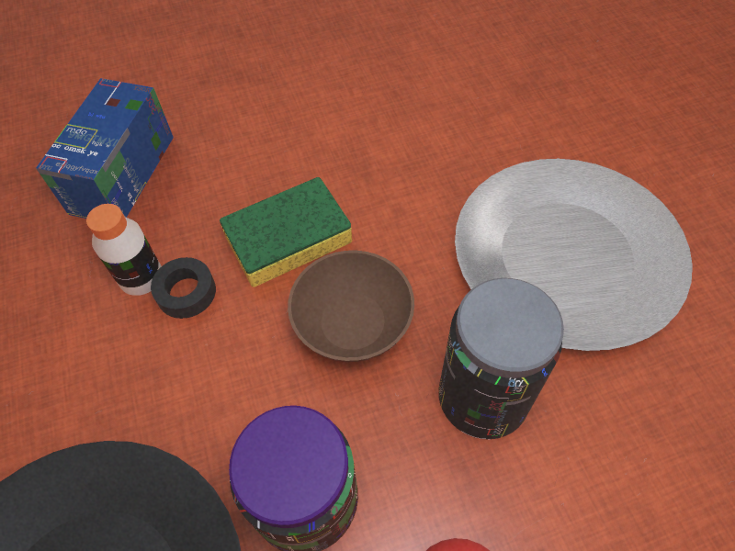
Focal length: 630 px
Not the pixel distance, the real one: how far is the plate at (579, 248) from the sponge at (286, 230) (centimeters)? 29.1 cm
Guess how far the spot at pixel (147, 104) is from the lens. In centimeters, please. 65.8 cm
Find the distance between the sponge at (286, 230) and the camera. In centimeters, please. 61.4 cm
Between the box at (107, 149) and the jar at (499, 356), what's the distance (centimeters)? 43.4 cm
